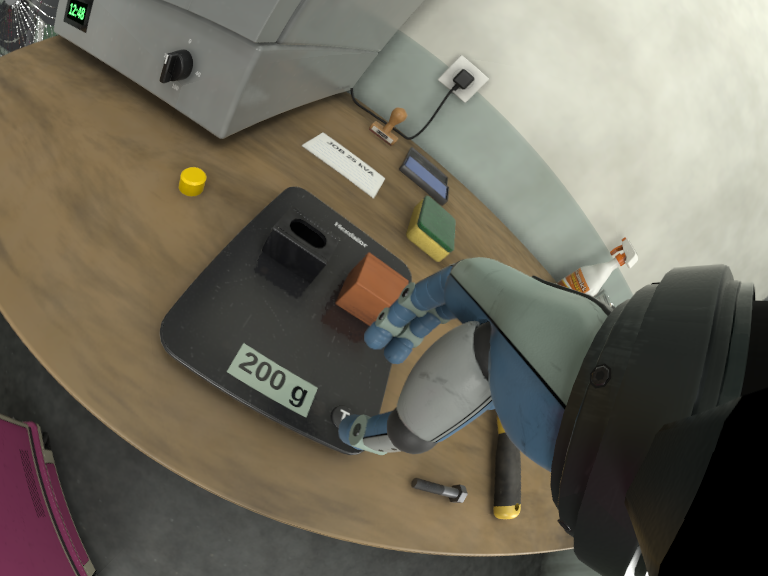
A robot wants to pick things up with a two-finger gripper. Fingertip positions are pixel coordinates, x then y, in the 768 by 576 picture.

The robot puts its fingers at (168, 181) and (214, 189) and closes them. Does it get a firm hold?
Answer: Yes

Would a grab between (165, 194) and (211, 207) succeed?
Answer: No

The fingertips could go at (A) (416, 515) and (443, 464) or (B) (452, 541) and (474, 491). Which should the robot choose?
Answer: A

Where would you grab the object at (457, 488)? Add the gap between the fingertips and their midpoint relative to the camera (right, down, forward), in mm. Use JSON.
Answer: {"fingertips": [[432, 505], [438, 473]], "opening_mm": 32, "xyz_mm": [46, 178, 220]}

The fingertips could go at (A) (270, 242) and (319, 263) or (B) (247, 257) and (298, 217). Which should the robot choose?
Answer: B

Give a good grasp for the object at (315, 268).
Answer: [[258, 236], [330, 269]]

